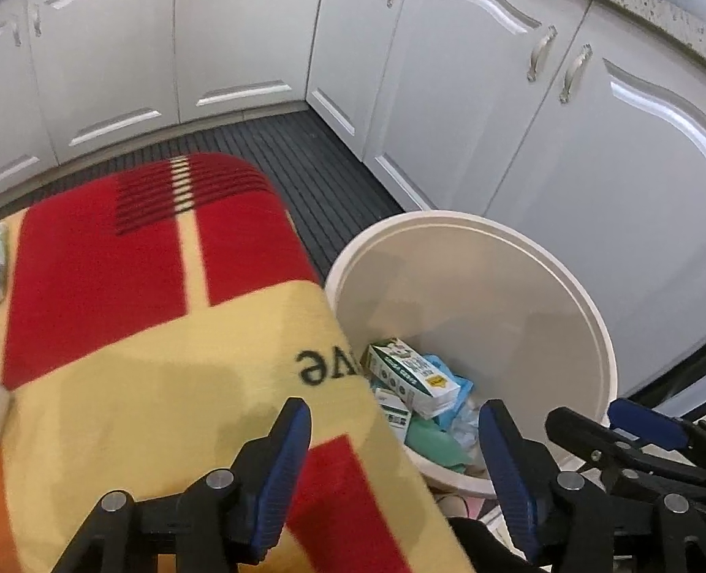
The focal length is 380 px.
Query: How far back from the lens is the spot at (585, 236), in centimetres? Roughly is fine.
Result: approximately 52 centimetres
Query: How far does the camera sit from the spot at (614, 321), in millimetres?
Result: approximately 504 millimetres
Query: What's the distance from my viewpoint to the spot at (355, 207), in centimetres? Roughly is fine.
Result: approximately 101 centimetres
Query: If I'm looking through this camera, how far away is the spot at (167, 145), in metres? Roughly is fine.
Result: approximately 1.12 metres
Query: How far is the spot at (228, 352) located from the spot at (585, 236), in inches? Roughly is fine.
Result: approximately 22 inches
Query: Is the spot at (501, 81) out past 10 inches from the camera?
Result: yes
